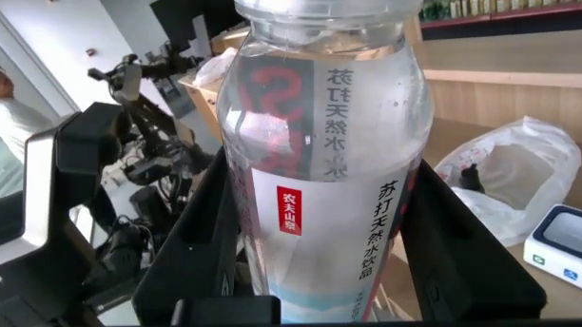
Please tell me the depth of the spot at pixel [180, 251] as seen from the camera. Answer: Around 7.7 cm.
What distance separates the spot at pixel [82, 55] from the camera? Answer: The spot at pixel [82, 55] sits about 359.3 cm away.
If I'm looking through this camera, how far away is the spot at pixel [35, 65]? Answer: Estimated at 348.1 cm.
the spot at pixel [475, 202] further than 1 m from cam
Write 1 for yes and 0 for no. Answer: 0
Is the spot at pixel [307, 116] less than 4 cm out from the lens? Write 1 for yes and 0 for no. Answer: 0
